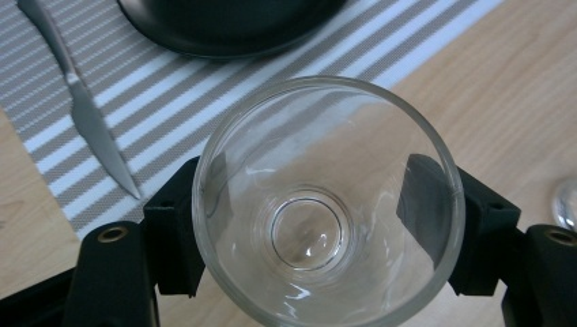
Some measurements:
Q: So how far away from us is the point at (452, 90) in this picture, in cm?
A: The point at (452, 90) sits about 23.7 cm away.
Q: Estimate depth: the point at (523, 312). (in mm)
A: About 68 mm.
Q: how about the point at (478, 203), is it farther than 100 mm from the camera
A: No
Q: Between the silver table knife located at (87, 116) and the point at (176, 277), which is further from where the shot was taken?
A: It's the silver table knife located at (87, 116).
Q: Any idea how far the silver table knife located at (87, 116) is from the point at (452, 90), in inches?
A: My estimate is 11.6 in.
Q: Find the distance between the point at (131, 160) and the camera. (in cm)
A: It's roughly 22.7 cm from the lens.
